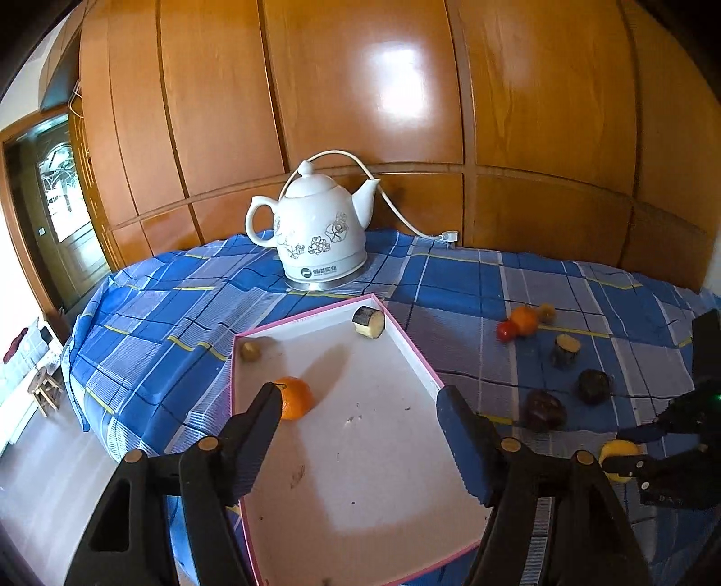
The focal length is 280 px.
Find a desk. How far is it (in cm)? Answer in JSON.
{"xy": [455, 279], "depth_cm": 41.5}
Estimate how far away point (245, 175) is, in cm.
58.4
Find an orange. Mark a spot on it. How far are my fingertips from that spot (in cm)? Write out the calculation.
Where the fingertips would meet: at (358, 386), depth ~ 13.1 cm
Orange: at (297, 396), depth ~ 24.1 cm
Forward = object depth - fingertip depth = 24.1 - 13.1 = 11.0 cm
Right of the fingertips ~ -5.5 cm
Down from the fingertips ~ 4.0 cm
Straight-line distance = sqrt(forward**2 + right**2 + down**2) = sqrt(11.0**2 + (-5.5)**2 + 4.0**2) = 12.9 cm
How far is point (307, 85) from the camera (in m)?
0.412
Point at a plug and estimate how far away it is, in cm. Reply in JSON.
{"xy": [448, 236], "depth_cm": 50.3}
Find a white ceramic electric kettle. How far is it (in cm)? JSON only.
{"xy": [317, 230], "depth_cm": 38.6}
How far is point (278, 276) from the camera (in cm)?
49.5
